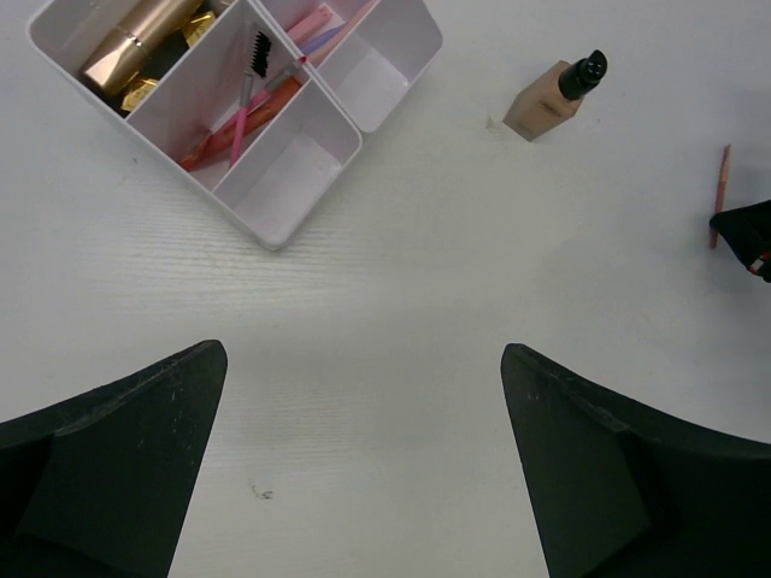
Which way, left or right, should the gold lipstick tube be pushed, as seen from the camera, to bring it to the middle of the picture?
Right.
In a Ken Burns effect going from the gold lipstick tube to the bottle located at x=552, y=99, does the view drift right or left?
Right.
If this photo were mirrored horizontally, on which side of the bottle located at x=552, y=99 would the gripper appear, left or right?
Right.
